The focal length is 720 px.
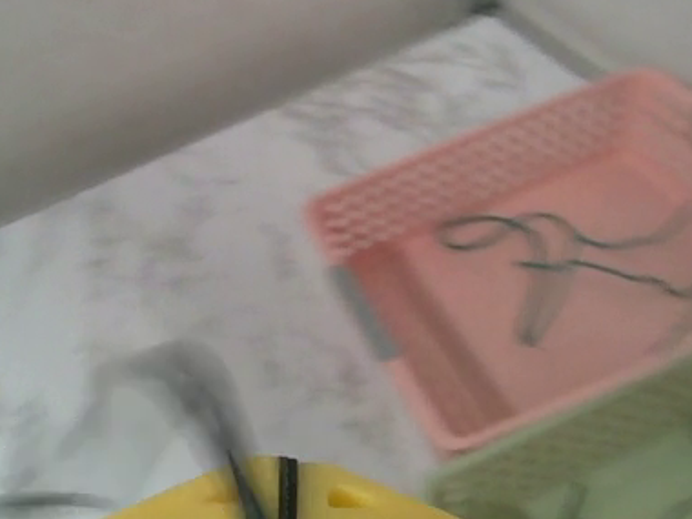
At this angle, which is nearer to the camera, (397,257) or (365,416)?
(365,416)

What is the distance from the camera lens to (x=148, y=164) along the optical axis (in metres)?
0.68

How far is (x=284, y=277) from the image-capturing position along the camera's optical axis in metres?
0.57

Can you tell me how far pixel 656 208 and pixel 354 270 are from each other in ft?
0.77

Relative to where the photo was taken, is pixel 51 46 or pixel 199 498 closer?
pixel 199 498

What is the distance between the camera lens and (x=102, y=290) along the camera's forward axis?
1.918ft

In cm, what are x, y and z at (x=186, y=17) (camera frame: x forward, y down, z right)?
(67.0, -23.3, -15.3)

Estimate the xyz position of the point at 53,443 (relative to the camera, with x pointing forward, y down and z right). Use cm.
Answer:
(50.0, 13.1, -20.8)

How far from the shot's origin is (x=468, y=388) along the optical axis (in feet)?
1.60

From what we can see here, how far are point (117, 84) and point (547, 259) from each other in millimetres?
430

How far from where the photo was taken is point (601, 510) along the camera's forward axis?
431 mm

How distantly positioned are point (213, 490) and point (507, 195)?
1.744 feet

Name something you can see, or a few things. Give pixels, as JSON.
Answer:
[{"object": "blurred dark strand", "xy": [195, 399]}]

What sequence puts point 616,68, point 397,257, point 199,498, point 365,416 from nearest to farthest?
1. point 199,498
2. point 365,416
3. point 397,257
4. point 616,68

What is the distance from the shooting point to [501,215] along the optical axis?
22.87 inches

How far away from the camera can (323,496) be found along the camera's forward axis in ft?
0.27

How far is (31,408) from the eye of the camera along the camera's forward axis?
519mm

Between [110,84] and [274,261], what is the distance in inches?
10.19
